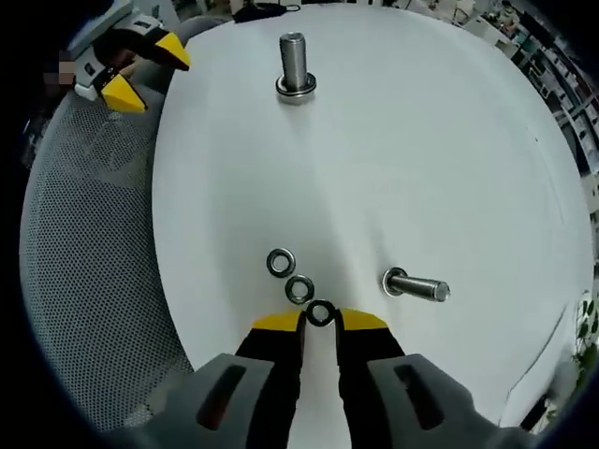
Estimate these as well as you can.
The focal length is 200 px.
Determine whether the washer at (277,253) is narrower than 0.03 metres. yes
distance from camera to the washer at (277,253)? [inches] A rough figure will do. It's 5 inches away.
